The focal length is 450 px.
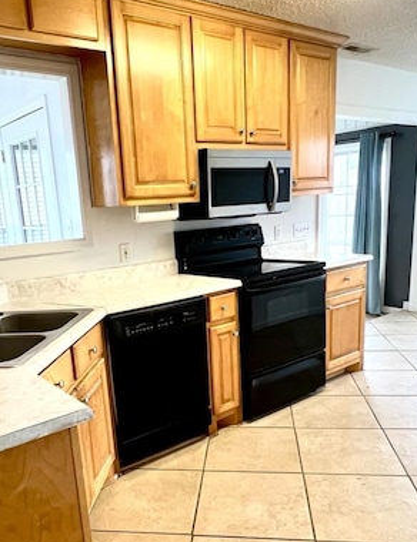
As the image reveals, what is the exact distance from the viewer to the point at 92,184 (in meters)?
2.68

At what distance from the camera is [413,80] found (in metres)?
4.90

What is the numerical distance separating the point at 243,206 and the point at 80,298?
1209 mm

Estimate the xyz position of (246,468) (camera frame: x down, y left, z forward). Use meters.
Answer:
(1.05, -0.19, 2.33)

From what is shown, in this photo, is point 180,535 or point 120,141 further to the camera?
point 120,141

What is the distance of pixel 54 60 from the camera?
2533 mm

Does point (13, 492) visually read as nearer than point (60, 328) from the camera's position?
Yes

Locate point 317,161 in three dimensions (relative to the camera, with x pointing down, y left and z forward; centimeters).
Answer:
(-79, -80, 355)

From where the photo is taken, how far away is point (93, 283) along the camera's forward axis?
2.69m

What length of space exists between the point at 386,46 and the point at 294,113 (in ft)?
3.96

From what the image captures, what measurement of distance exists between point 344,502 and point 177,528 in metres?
0.78

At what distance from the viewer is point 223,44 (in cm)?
289

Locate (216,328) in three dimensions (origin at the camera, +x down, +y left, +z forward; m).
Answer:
(0.35, -0.04, 2.61)

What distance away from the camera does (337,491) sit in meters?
2.13

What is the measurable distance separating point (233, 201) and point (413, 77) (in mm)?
3078

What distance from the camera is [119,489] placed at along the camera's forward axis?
7.07 ft

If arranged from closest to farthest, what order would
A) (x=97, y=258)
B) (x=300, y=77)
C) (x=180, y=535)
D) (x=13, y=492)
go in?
(x=13, y=492), (x=180, y=535), (x=97, y=258), (x=300, y=77)

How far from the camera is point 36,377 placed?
132 centimetres

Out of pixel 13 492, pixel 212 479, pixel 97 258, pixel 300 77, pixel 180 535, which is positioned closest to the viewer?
pixel 13 492

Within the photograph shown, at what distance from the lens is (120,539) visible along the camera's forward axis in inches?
71.2

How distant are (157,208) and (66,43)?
0.97 metres

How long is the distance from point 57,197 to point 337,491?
228 cm

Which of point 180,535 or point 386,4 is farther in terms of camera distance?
point 386,4
